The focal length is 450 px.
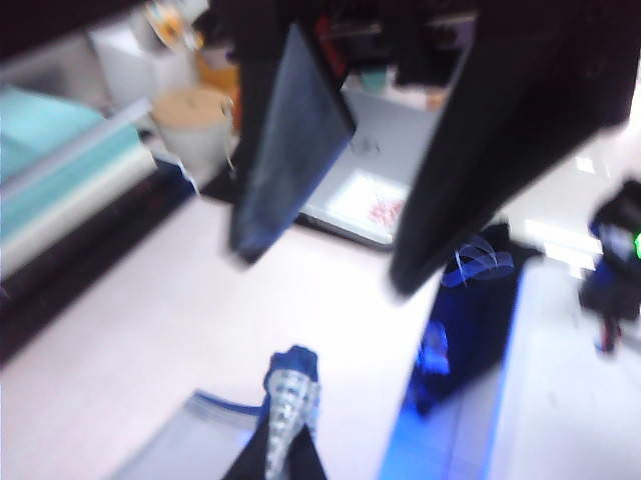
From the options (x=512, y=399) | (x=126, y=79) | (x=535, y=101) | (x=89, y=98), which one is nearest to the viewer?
(x=535, y=101)

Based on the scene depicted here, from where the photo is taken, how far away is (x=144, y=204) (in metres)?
0.502

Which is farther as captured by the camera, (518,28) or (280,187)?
(280,187)

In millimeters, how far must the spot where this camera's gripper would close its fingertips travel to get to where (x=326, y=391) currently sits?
306

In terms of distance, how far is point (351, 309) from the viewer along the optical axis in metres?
0.453

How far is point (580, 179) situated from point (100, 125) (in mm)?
2120

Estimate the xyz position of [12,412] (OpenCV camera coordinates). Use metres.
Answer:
(-0.250, 0.136, 0.359)

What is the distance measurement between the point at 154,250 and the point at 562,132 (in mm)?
455

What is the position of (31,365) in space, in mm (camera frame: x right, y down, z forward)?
(-254, 106, 390)

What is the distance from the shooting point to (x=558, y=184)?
2.048 m

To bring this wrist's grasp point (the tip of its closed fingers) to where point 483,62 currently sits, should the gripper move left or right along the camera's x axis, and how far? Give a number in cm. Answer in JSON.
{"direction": "right", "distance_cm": 4.3}

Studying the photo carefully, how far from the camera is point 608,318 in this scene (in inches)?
17.25

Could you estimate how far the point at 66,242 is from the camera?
1.427 feet

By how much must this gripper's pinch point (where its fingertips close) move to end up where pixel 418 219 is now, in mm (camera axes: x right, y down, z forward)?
(31, -43, 17)

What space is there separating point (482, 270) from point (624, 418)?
63.0cm

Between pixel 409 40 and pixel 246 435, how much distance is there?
0.318 metres

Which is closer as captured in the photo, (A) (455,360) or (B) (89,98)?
(B) (89,98)

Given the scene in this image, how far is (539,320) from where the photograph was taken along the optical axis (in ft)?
1.491

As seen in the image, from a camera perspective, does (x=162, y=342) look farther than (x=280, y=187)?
Yes

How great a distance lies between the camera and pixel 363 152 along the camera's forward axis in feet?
2.038

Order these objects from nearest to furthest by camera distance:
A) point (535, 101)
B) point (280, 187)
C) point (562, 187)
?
1. point (535, 101)
2. point (280, 187)
3. point (562, 187)

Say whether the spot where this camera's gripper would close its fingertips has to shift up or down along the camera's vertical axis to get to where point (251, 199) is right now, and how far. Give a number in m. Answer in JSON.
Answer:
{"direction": "up", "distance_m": 0.050}

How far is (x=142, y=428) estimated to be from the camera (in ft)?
1.167

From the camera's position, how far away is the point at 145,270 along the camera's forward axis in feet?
1.558

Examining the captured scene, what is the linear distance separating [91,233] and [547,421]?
0.451 metres

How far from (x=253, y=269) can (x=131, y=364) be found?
14.8cm

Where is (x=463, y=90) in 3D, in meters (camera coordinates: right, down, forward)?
(0.030, -0.034, 0.103)
